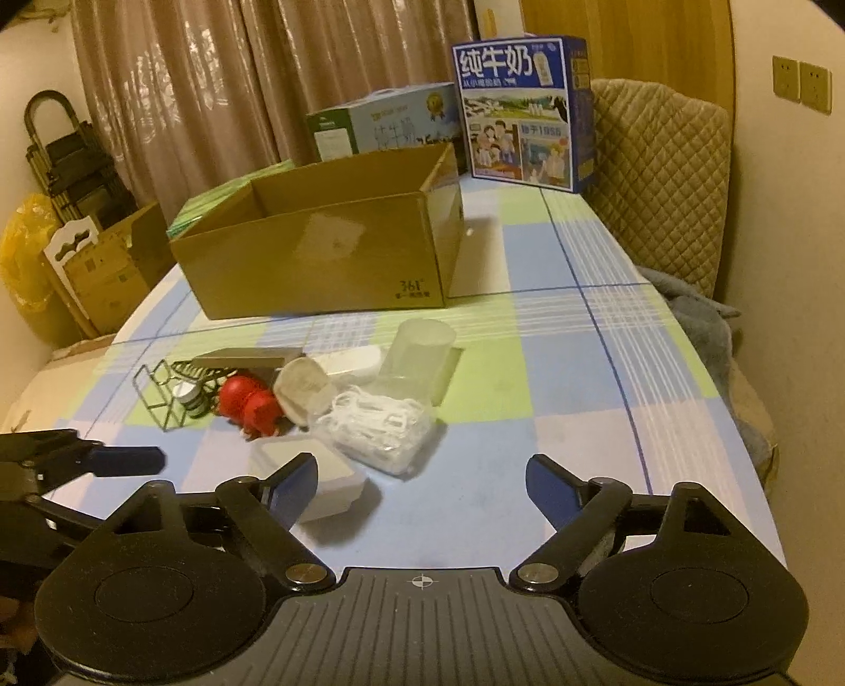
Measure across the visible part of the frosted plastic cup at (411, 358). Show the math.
Actual span ≈ 5.9 cm
Edges: (389, 350), (451, 374)
Span in pixels = sqrt((451 - 389)^2 + (374 - 350)^2) = 66 px
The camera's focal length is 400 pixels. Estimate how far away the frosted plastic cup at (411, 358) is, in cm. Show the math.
Distance = focal length * actual span / span in pixels = 400 * 5.9 / 66 = 35.8 cm
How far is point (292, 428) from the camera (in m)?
0.322
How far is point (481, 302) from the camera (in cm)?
41.1
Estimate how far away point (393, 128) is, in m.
0.573
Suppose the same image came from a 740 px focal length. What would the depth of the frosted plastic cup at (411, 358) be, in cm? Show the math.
Distance = focal length * actual span / span in pixels = 740 * 5.9 / 66 = 66.2 cm
